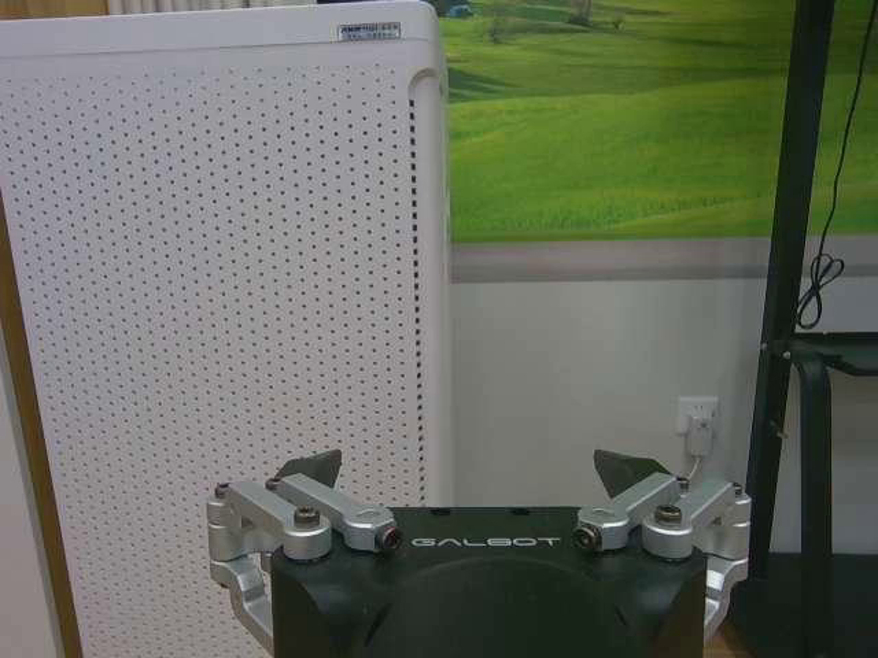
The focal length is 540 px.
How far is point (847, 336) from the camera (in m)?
1.038
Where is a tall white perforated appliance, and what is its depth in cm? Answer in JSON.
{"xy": [224, 177], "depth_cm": 62.3}
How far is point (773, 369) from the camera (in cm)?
98.8
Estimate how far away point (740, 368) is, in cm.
113.5
